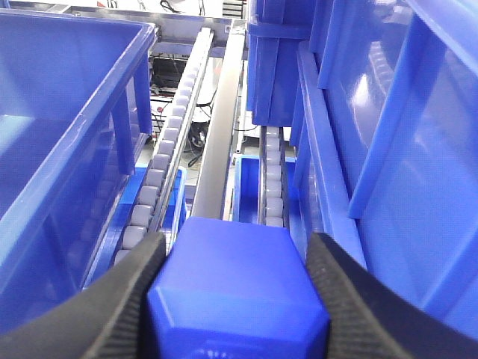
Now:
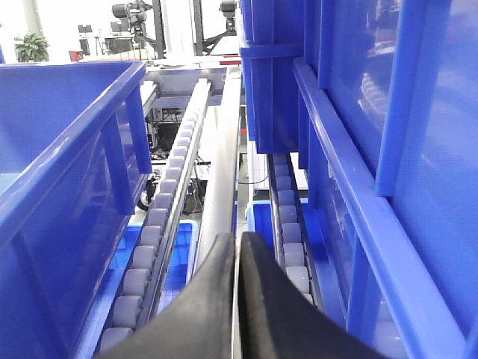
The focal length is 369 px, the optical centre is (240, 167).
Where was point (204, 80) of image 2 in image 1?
[207, 30]
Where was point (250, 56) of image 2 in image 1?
[257, 34]
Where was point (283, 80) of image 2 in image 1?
[286, 60]
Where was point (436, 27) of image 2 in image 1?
[413, 114]
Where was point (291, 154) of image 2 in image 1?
[284, 128]
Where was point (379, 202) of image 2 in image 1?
[348, 223]
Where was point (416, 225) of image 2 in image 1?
[371, 252]
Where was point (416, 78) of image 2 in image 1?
[392, 142]
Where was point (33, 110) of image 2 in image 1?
[40, 59]
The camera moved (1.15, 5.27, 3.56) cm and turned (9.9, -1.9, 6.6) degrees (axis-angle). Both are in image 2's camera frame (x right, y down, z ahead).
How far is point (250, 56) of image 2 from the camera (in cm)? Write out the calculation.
In image 1: (257, 34)
Lens distortion: small
Corrected for the turn = (257, 34) rotated by (-9.9, 1.9, -6.6) degrees = (257, 101)
Disparity in y = 101 − 56 = 45 px
Pixels from centre = 101 − 167 = -66 px
Depth = (focal length × move down − pixels from centre × move ahead) ÷ disparity = (369 × 5.27 − (-66) × 3.56) ÷ 45 = (1944.63 − (-234.96)) ÷ 45 = 2179.59 ÷ 45 = 48.4 cm
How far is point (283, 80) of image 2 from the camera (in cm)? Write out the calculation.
In image 1: (286, 60)
Lens distortion: small
Corrected for the turn = (286, 60) rotated by (-9.9, 1.9, -6.6) degrees = (288, 121)
Disparity in y = 121 − 80 = 41 px
Pixels from centre = 121 − 167 = -46 px
Depth = (focal length × move down − pixels from centre × move ahead) ÷ disparity = (369 × 5.27 − (-46) × 3.56) ÷ 41 = (1944.63 − (-163.76)) ÷ 41 = 2108.39 ÷ 41 = 51.4 cm
